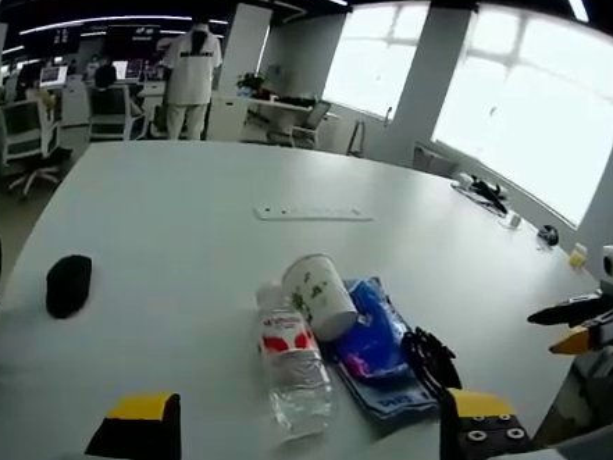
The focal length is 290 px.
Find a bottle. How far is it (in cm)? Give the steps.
Position in the image: (298, 380)
Endpoints: (263, 365), (319, 352)
Span in the image = sqrt((319 - 263)^2 + (365 - 352)^2) = 57 px
Real span ≈ 5.2 cm
Distance = focal length * real span / span in the image = 290 * 5.2 / 57 = 26.5 cm
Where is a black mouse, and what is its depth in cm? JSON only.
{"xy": [70, 275], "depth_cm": 26.1}
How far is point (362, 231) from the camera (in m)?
0.627
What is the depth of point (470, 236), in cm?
84.4
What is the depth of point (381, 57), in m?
3.223
